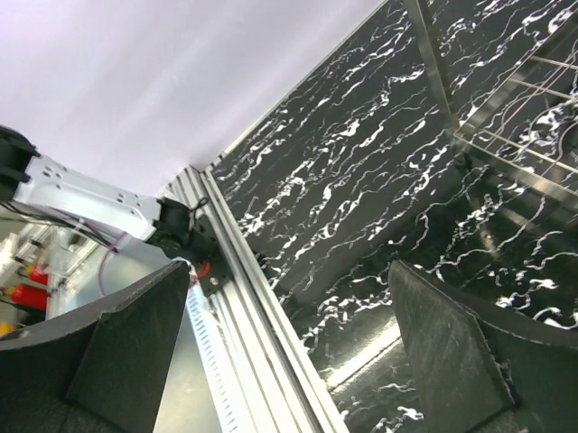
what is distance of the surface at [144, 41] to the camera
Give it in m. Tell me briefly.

From where the picture was taken, the surface at [144, 41] is about 0.722m away.

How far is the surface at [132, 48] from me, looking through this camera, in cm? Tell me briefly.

Looking through the camera, the surface at [132, 48] is about 72.0cm away.

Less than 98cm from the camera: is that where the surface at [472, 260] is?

yes

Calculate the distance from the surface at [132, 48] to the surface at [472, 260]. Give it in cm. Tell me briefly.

A string stretched from the surface at [132, 48] to the surface at [472, 260] would measure 74.1cm.

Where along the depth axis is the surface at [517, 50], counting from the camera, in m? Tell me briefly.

The distance between the lens and the surface at [517, 50] is 0.548m.

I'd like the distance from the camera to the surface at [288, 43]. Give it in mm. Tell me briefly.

From where the picture was taken, the surface at [288, 43] is about 848mm away.

